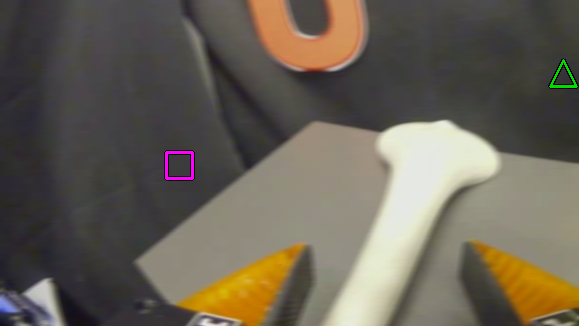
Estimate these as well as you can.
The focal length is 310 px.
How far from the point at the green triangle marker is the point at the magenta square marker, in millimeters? Best guess: 783 mm.
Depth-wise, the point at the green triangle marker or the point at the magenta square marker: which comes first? The closer one is the point at the green triangle marker.
